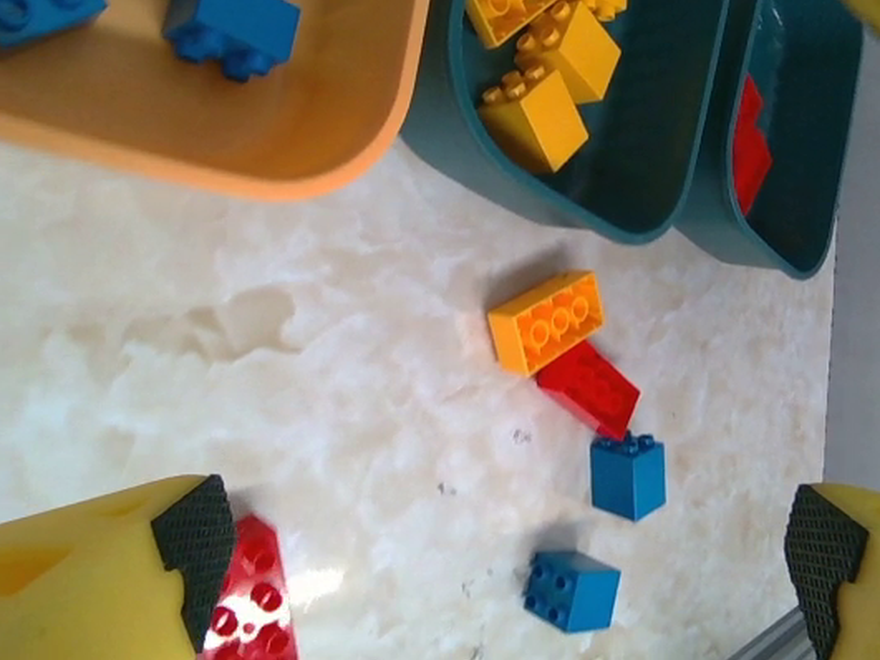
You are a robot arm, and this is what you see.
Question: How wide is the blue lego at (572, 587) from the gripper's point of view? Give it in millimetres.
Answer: 49

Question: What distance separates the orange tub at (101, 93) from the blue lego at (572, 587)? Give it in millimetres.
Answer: 304

